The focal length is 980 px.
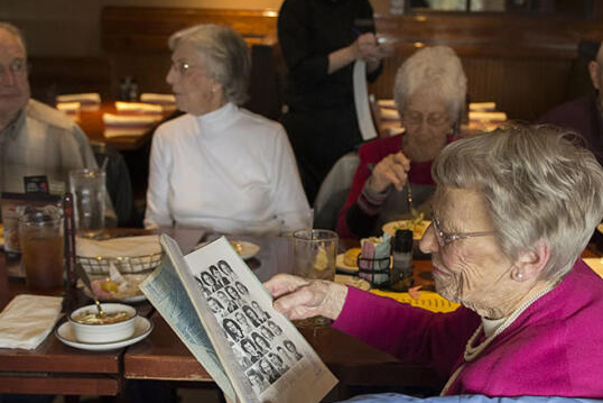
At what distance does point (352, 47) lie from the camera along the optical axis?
447cm

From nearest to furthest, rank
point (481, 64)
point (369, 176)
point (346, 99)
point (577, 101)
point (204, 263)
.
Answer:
point (204, 263) → point (369, 176) → point (577, 101) → point (346, 99) → point (481, 64)

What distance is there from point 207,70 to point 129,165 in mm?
2516

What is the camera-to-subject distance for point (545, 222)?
1.44 m

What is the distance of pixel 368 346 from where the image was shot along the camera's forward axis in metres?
2.04

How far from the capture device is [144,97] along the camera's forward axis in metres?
6.37

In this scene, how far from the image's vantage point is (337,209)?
3.32 meters

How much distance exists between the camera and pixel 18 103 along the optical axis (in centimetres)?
339

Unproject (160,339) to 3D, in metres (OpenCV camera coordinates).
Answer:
(-0.29, 0.29, 2.08)

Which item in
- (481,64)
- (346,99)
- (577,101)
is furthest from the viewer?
(481,64)

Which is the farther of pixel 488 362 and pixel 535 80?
pixel 535 80

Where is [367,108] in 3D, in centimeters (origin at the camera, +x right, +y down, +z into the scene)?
(28, -39, 419)

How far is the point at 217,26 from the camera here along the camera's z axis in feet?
10.7

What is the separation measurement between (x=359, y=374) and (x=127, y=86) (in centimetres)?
466

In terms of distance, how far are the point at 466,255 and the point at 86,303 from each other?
1.11 m

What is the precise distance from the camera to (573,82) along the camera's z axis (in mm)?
7306

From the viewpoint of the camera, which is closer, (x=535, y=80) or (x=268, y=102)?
(x=268, y=102)

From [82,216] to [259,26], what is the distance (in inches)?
196

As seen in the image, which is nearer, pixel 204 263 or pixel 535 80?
pixel 204 263

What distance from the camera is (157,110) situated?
5433 millimetres

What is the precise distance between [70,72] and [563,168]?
22.8 ft

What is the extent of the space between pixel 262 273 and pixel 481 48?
5.43m

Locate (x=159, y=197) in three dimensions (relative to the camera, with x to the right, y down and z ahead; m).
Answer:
(-0.46, -0.01, 3.26)
